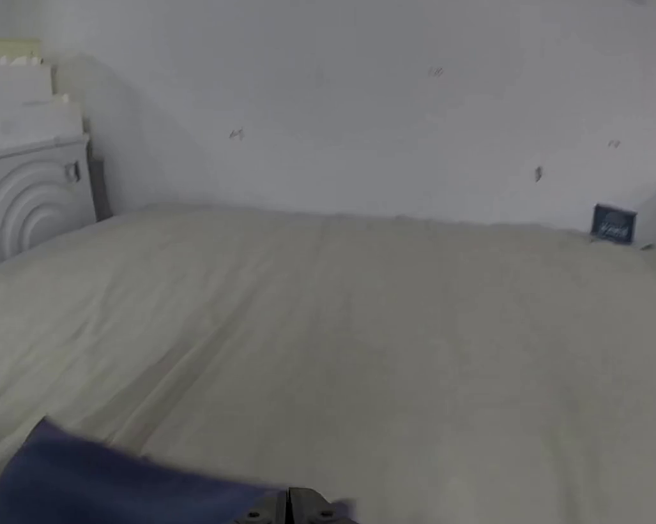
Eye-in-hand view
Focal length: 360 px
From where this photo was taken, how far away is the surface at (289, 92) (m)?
Approximately 1.109 meters.

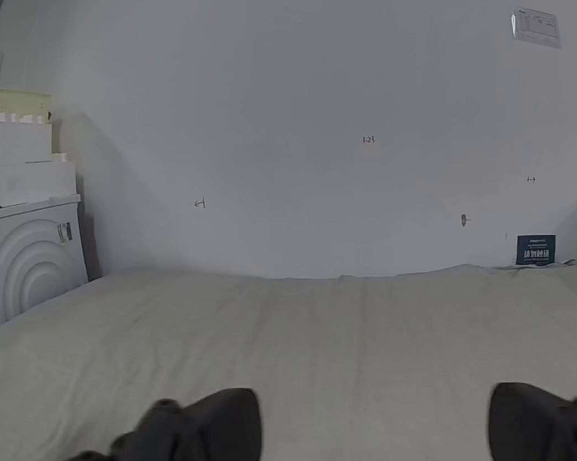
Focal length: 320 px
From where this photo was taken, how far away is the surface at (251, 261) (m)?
Approximately 1.191 meters.

